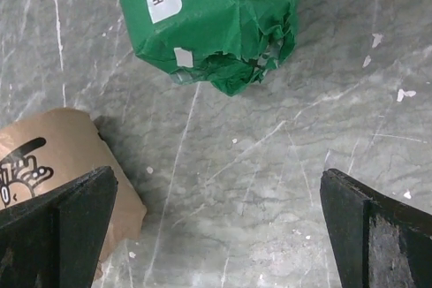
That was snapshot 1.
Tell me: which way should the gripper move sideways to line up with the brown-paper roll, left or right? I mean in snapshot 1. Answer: Left.
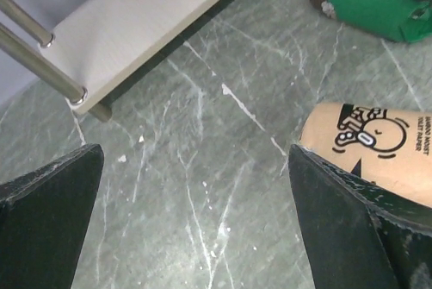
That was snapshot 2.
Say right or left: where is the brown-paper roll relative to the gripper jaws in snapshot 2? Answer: Right.
